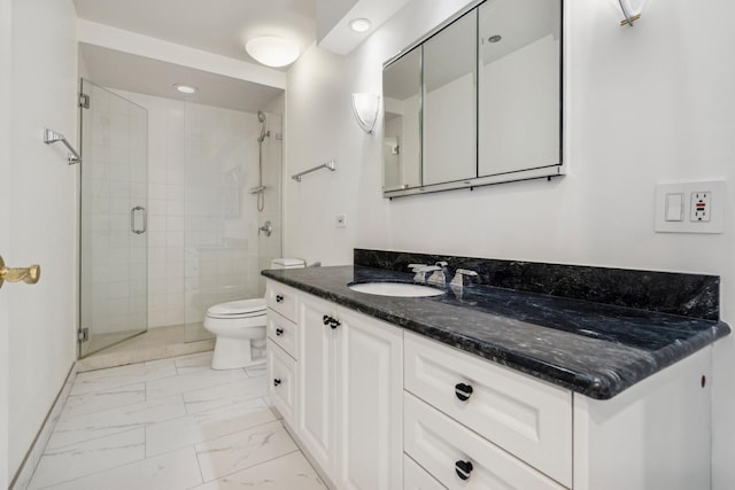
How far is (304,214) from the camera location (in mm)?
2826

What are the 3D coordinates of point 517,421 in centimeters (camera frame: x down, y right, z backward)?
(31, 26, -64)

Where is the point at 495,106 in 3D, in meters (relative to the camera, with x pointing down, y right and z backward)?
(-0.52, 0.48, -1.34)

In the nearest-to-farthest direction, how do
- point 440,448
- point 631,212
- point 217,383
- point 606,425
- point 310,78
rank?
1. point 606,425
2. point 440,448
3. point 631,212
4. point 217,383
5. point 310,78

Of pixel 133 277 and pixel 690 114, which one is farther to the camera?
pixel 133 277

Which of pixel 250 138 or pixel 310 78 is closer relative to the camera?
pixel 310 78

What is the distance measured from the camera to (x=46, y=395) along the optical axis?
1.68 meters

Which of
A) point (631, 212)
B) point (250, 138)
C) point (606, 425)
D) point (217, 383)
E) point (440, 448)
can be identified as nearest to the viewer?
point (606, 425)

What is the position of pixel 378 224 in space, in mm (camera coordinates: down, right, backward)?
(-115, 60, -2002)

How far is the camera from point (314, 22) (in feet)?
7.92

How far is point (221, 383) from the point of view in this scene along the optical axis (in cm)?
230

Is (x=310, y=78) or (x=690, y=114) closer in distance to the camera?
(x=690, y=114)

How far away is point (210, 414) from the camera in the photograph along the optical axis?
190 cm

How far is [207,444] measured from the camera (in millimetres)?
1630

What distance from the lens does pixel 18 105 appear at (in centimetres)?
129

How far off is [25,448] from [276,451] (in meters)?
0.94

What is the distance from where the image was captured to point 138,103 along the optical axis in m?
3.24

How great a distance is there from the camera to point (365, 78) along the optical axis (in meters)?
2.09

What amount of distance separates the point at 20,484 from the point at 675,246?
2.22m

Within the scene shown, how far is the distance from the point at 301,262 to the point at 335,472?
5.67ft

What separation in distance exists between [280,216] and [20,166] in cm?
195

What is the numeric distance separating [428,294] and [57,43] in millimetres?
2249

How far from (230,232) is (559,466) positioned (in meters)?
3.10
